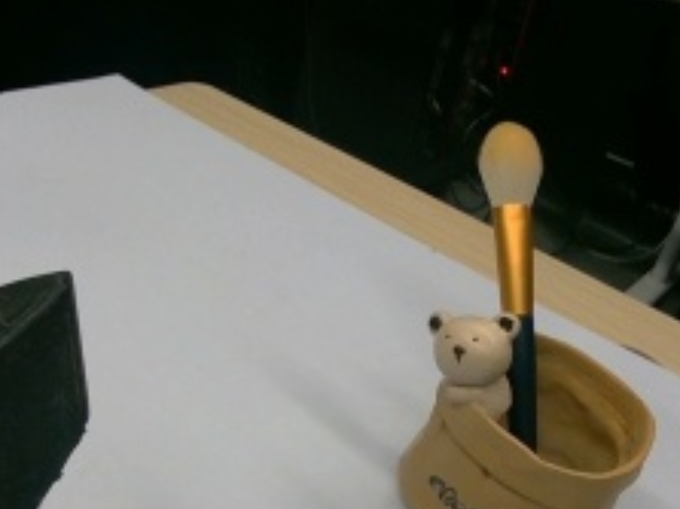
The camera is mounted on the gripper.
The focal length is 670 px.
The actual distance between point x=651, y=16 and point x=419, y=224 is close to 0.679 m.
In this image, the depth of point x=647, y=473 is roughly 0.318 m.
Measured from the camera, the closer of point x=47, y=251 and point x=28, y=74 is point x=47, y=251.
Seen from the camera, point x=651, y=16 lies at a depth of 0.974 m.
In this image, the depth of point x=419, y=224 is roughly 0.532 m.
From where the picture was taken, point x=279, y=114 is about 1.760 m away.
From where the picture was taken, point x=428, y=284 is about 0.432 m away.
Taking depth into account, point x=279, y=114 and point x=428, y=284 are 1.401 m apart.
